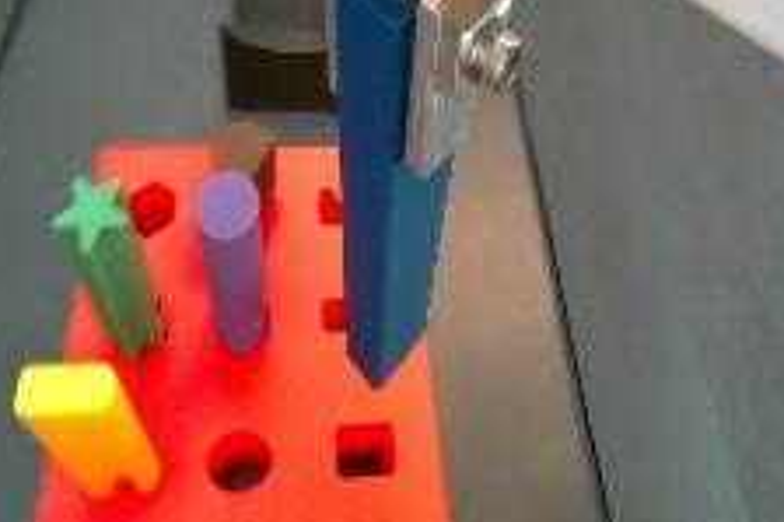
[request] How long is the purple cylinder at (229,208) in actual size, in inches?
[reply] 3.9in
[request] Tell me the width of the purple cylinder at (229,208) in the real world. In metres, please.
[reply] 0.028m
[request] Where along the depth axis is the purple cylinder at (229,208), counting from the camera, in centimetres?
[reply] 27.7cm
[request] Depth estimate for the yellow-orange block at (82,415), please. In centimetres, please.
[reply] 22.8cm
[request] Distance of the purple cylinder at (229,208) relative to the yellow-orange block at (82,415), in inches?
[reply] 3.8in
